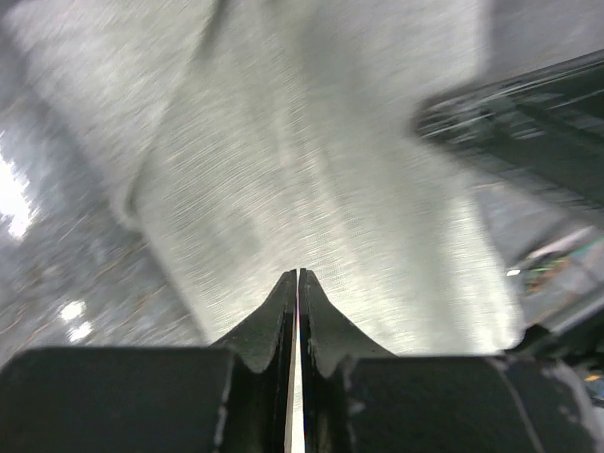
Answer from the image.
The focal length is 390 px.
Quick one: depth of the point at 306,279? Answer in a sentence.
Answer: Along the camera's viewing axis, the point at 306,279 is 0.138 meters out.
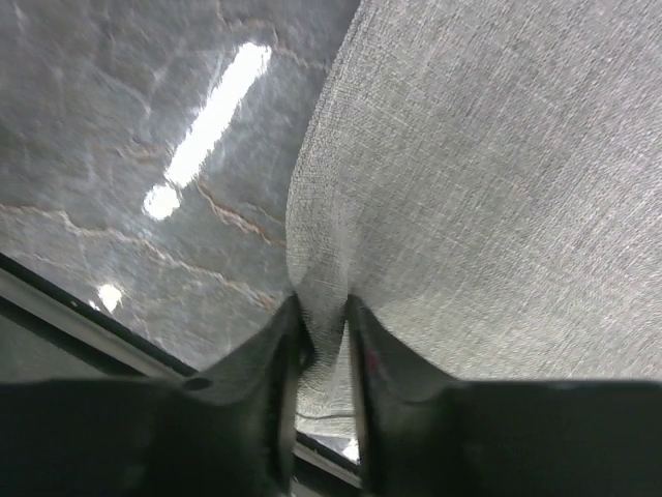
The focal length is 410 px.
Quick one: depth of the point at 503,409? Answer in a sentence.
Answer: Along the camera's viewing axis, the point at 503,409 is 0.033 meters out.
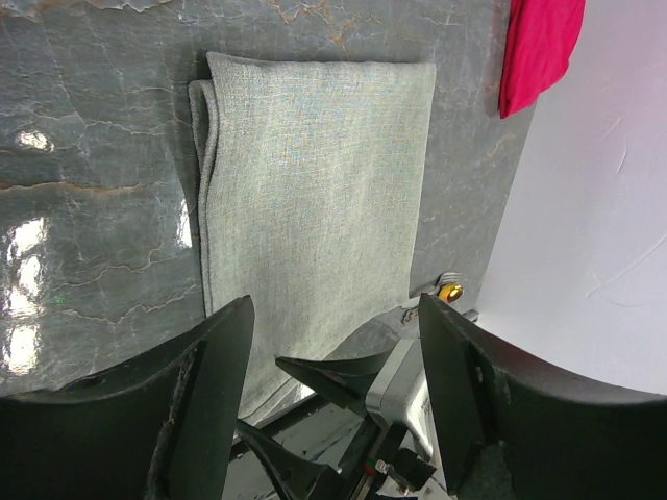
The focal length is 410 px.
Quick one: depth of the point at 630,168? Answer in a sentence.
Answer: Along the camera's viewing axis, the point at 630,168 is 0.715 meters out.
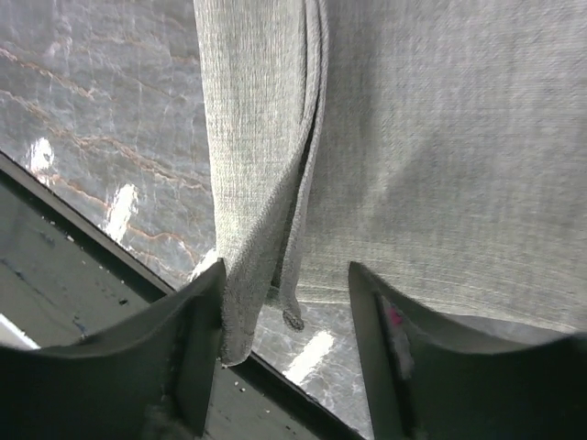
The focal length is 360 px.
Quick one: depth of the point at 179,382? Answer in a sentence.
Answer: Along the camera's viewing axis, the point at 179,382 is 0.087 meters out.
